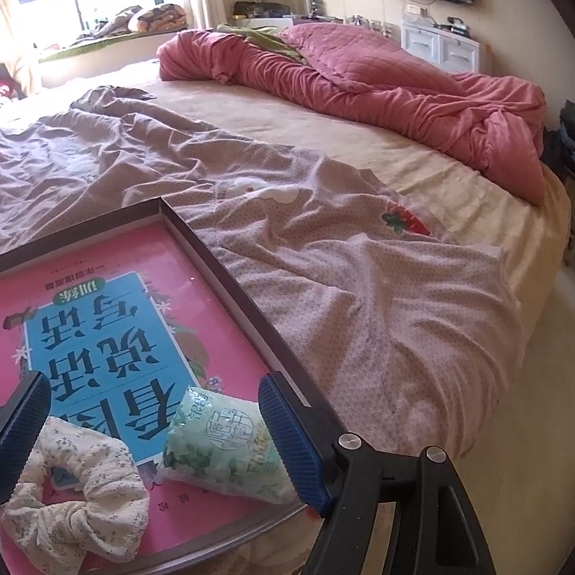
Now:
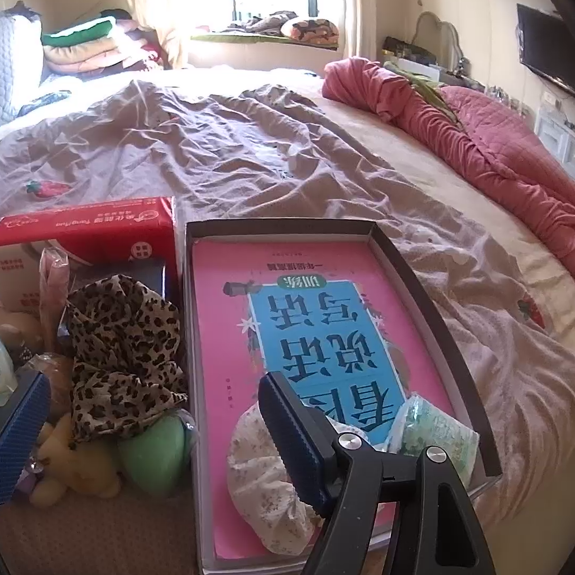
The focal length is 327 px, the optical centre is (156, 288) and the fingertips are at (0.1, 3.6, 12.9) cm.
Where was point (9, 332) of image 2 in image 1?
out of view
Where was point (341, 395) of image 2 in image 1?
[111, 404]
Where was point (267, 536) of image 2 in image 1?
[34, 560]
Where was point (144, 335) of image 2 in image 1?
out of view
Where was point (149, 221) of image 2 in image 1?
out of view
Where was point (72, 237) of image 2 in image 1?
out of view
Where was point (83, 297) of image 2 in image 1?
out of view
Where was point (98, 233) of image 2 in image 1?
out of view
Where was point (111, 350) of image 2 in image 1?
out of view
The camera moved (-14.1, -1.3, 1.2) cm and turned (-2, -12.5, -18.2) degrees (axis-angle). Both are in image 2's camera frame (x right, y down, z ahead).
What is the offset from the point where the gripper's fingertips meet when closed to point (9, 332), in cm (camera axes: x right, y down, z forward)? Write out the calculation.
Same point in image 1: out of view, so can't triangulate
Estimated depth ≈ 23.6 cm
Right of the camera ≈ -11.6 cm
Down from the camera ≈ 3.4 cm
Offset = (right, down, depth) - fingertips = (-11.6, 3.4, 23.6) - (0.1, 3.6, 12.9) = (-11.7, -0.2, 10.7) cm
Would the fingertips close on that exact spot? no
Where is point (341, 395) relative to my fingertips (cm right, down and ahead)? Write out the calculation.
Same point in image 1: (111, 404)
Lens distortion: too large to triangulate
Estimated depth ≈ 20.3 cm
Right of the camera ≈ 13.5 cm
Down from the camera ≈ 7.9 cm
Offset = (right, down, depth) - fingertips = (13.5, 7.9, 20.3) - (0.1, 3.6, 12.9) = (13.4, 4.3, 7.4) cm
Would the fingertips close on that exact spot? no
